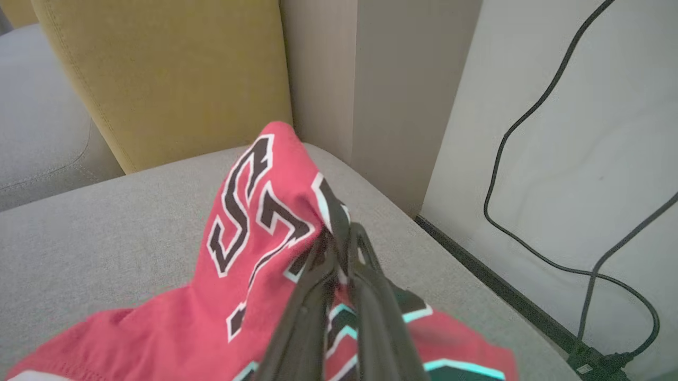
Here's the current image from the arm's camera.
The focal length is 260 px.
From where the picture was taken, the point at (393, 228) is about 0.252 meters away.
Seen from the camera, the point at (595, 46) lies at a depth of 0.308 meters.
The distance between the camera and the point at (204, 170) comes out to 0.327 meters.
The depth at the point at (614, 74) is 0.304 meters.
